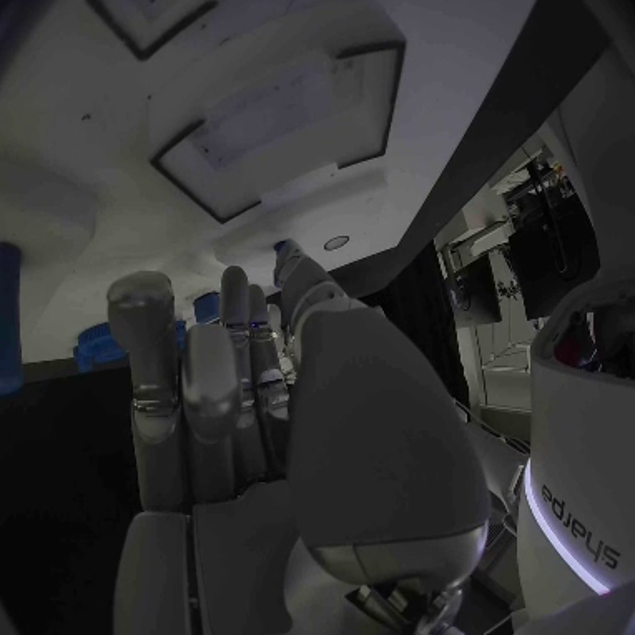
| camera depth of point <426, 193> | 16.1cm |
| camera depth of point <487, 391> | 341.2cm |
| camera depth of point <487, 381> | 338.6cm |
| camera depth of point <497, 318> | 115.4cm |
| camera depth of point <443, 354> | 139.2cm |
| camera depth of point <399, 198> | 15.8cm |
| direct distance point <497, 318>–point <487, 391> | 325.6cm |
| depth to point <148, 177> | 6.3cm |
